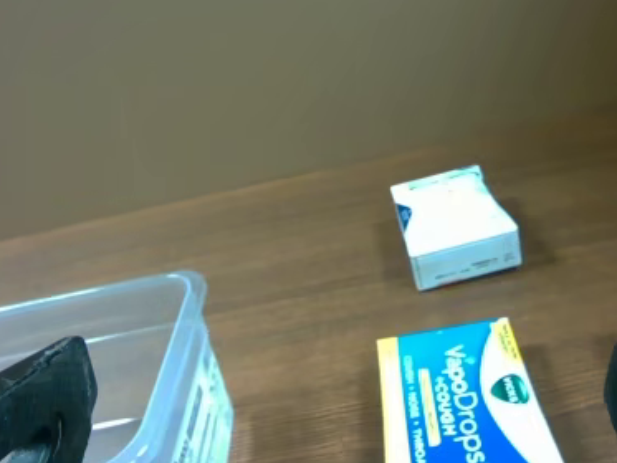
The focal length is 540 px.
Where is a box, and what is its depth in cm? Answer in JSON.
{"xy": [459, 229], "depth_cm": 39.9}
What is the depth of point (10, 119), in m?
0.58
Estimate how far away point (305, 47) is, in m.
0.58
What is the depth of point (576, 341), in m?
0.33
